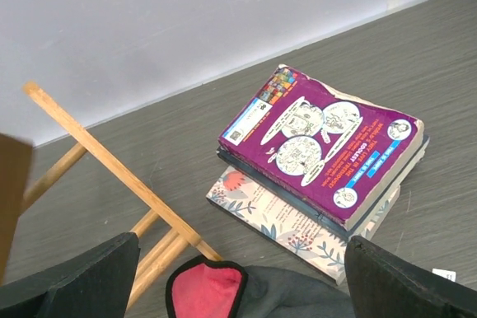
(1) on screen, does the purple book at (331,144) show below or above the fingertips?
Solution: Above
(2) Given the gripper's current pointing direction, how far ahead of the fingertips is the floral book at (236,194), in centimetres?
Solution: 20.8 centimetres
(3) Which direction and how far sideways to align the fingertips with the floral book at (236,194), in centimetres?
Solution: 0.8 centimetres left
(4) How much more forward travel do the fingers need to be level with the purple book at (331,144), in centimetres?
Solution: 21.0 centimetres
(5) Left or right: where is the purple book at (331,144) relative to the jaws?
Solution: Right
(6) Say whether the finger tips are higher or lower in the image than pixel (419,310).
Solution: Higher
